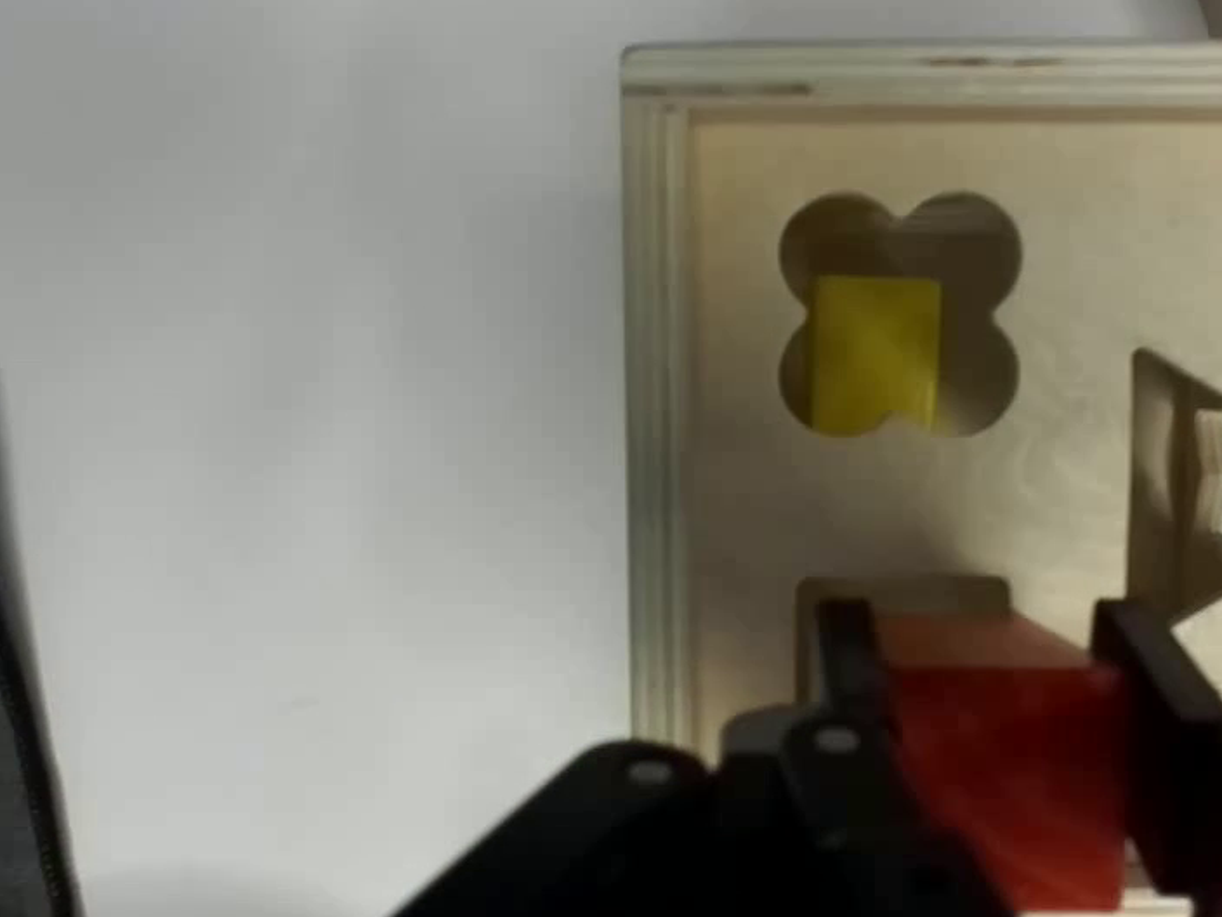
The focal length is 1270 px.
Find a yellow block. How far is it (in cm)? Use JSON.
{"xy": [879, 315], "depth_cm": 20.0}
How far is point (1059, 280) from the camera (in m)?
0.196
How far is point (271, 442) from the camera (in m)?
0.332
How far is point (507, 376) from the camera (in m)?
0.333
